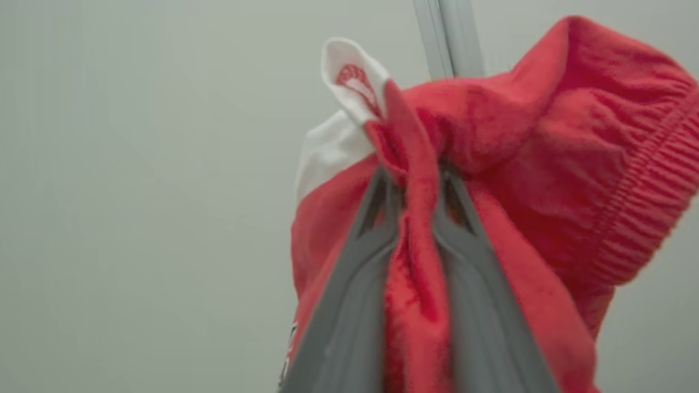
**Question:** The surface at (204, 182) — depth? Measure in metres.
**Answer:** Approximately 0.472 metres

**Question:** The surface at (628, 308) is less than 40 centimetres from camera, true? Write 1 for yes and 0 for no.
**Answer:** 0

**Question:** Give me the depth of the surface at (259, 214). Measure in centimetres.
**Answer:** Approximately 48.3 centimetres

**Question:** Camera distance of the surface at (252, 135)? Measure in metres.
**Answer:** Approximately 0.467 metres

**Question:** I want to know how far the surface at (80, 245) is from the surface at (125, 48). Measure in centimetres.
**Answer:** Approximately 20.2 centimetres

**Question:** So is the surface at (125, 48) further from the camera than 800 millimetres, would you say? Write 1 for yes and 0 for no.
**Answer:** 0

